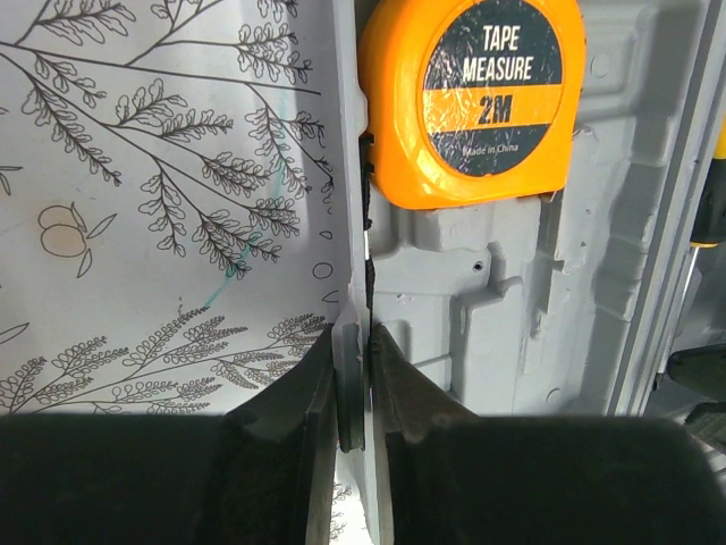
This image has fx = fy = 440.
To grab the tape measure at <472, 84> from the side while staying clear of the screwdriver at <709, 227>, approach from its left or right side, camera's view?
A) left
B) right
A

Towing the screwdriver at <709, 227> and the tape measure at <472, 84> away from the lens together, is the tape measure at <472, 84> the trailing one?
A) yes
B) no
A

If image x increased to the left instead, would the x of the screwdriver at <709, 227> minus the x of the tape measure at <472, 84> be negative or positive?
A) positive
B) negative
B

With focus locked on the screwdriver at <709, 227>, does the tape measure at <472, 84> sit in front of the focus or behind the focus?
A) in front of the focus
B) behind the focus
A

